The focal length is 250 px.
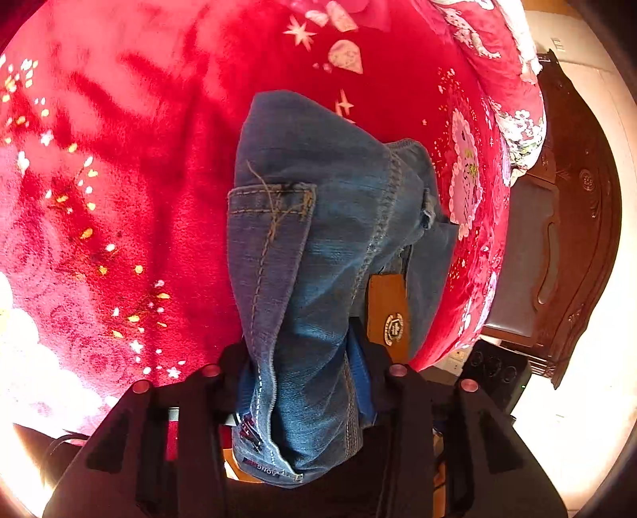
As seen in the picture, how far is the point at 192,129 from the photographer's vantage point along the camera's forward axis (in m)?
0.094

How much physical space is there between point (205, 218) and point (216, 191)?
0.014 m

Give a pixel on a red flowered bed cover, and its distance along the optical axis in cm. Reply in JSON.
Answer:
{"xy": [120, 159], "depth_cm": 7.6}

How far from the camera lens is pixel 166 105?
0.083 meters

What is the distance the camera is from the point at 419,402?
0.197ft

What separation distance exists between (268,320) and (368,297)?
0.073m

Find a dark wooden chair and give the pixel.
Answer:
(557, 239)

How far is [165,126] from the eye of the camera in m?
0.086

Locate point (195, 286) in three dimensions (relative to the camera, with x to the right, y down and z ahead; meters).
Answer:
(-0.054, 0.012, 0.110)

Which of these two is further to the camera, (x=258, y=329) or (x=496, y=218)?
(x=496, y=218)

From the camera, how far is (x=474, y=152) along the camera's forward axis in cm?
36.7

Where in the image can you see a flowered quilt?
[514, 104]

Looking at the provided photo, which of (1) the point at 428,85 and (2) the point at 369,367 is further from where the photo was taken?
(1) the point at 428,85

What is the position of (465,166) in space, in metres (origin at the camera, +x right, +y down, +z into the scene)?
(0.269, -0.159, 0.330)

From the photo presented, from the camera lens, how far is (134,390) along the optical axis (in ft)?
0.200

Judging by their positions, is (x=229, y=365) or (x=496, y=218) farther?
(x=496, y=218)

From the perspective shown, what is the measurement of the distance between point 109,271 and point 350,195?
0.114 m

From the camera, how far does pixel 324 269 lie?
0.330ft

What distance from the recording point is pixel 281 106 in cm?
9.6

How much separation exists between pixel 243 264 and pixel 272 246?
0.048ft

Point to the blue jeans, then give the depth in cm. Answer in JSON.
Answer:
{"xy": [319, 223], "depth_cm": 9.9}
